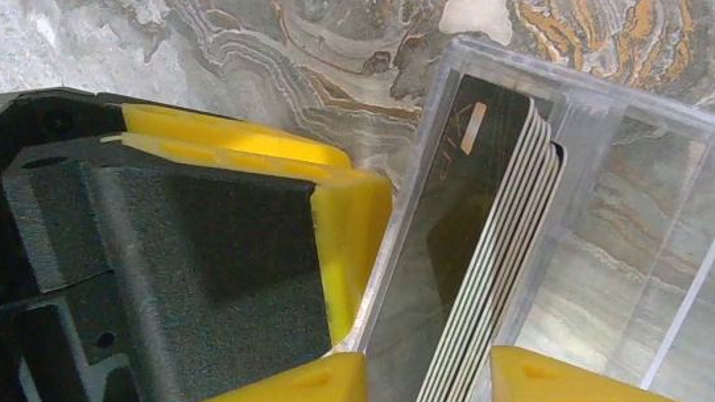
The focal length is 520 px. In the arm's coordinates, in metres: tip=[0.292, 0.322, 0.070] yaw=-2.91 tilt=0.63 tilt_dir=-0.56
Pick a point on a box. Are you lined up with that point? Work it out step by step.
Box: pixel (680, 280)
Spot straight below the gripper: (513, 305)
Error right in the image: about 0.040 m
Error up in the image: about 0.010 m
Image right, in the arm's axes = (cos(yaw), sin(yaw)) = (cos(-2.91), sin(-2.91)) = (-0.973, -0.230)
Image up, in the arm's axes = (-sin(yaw), cos(yaw)) = (0.230, -0.973)
Move = error right * image right + error up * image up = 0.040 * (-0.973, -0.230) + 0.010 * (0.230, -0.973) = (-0.037, -0.019) m
New position = tip + move = (0.292, 0.322) + (-0.037, -0.019) = (0.255, 0.303) m
Length of the move = sqrt((-0.037)^2 + (-0.019)^2) = 0.042 m
Lined up (within 0.02 m)? 0.042 >= 0.02, so no
